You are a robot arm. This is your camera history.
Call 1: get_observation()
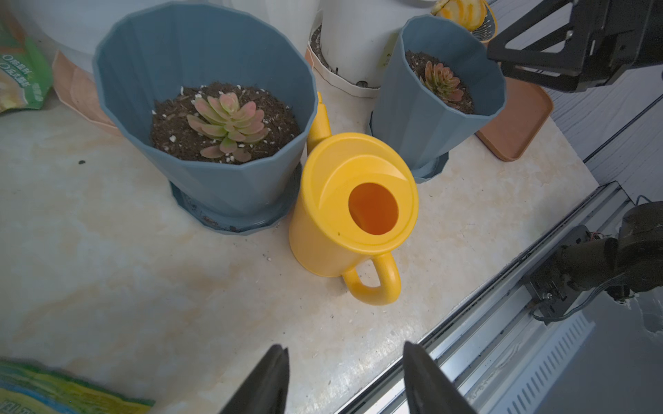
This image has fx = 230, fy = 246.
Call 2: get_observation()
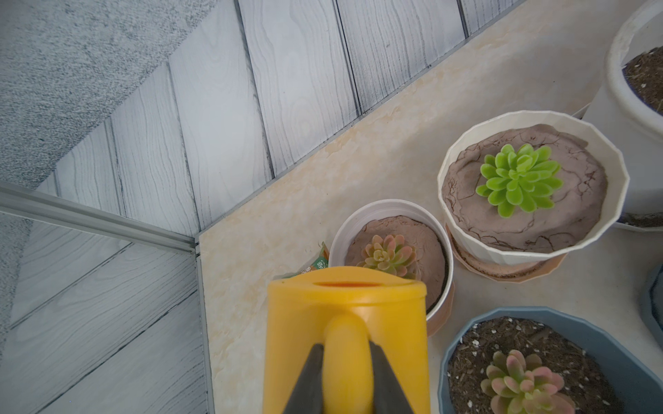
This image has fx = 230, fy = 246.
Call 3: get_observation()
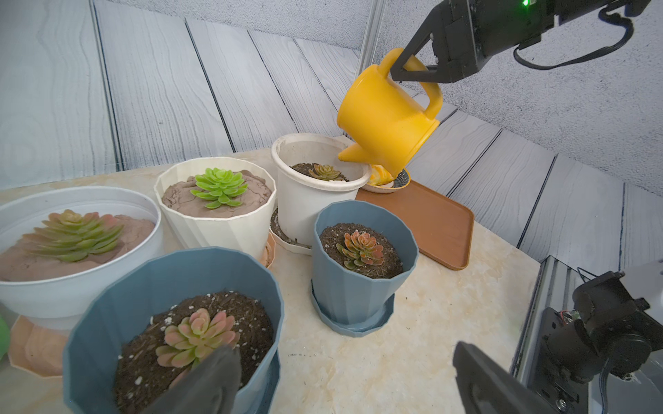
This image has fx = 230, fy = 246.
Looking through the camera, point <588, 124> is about 49.2 centimeters away.
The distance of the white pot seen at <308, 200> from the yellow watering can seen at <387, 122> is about 15.3 centimeters.
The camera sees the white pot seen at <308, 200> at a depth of 35.3 centimeters.
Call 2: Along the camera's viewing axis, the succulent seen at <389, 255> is 24.3 centimeters out.
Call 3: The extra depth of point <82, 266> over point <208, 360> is 12.2 centimeters.
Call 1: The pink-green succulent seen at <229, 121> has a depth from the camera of 18.7 centimeters.
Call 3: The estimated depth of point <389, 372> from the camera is 30.3 centimeters.
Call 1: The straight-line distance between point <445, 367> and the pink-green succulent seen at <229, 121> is 32.9 centimeters.
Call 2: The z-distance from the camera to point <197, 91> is 34.9 centimeters.
